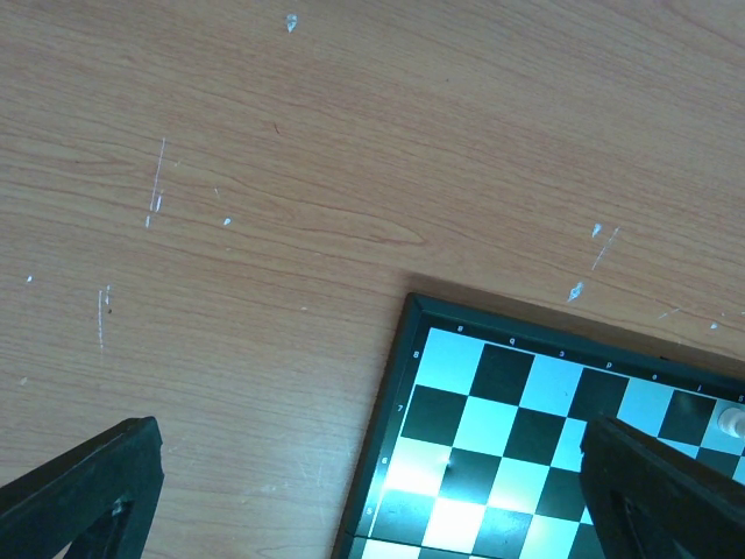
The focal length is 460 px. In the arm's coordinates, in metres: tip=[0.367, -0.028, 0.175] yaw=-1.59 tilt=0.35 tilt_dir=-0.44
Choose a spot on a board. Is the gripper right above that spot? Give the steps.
Board: at (490, 398)
Spot straight below the gripper: (329, 310)
Gap right in the image ≈ 0.089 m
Gap up in the image ≈ -0.051 m
Image right, in the arm's axes = (cos(yaw), sin(yaw)) = (cos(-1.59), sin(-1.59)) = (-0.019, -1.000)
Image up, in the arm's axes = (-sin(yaw), cos(yaw)) = (1.000, -0.019)
Move = gap right × image right + gap up × image up = 0.089 × (-0.019, -1.000) + (-0.051) × (1.000, -0.019) = (-0.053, -0.088) m
Target = tip + move = (0.367, -0.028) + (-0.053, -0.088) = (0.314, -0.116) m
Distance to move = √((-0.053)² + (-0.088)²) = 0.103 m
Lined up (within 0.02 m)? 0.103 ≥ 0.02, so no
